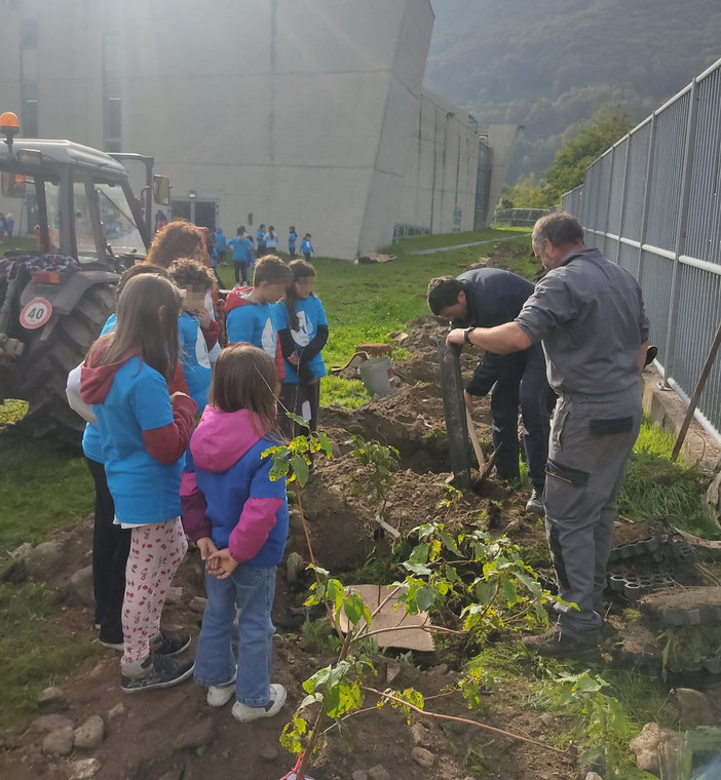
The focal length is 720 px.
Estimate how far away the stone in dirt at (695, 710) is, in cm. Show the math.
Opposite edges: (679, 714), (720, 714)
Real span ≈ 15.9 cm
Span in pixels = 720 - 679 = 41 px
Distance from the camera = focal length · real span / span in pixels = 720 · 15.9 / 41 = 279.2 cm
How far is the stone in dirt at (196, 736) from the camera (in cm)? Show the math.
Opposite edges: (173, 747), (214, 722)
Real span ≈ 17.3 cm
Span in pixels = √((214 - 173)² + (747 - 722)²) = 48 px
Distance from the camera = focal length · real span / span in pixels = 720 · 17.3 / 48 = 259.5 cm
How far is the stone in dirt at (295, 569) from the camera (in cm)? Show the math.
Opposite edges: (294, 551), (294, 582)
Real span ≈ 16.6 cm
Span in pixels = 582 - 551 = 31 px
Distance from the camera = focal length · real span / span in pixels = 720 · 16.6 / 31 = 385.5 cm
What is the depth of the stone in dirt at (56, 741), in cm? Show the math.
Opposite edges: (42, 741), (73, 741)
Real span ≈ 11.3 cm
Span in pixels = 73 - 42 = 31 px
Distance from the camera = focal length · real span / span in pixels = 720 · 11.3 / 31 = 262.5 cm
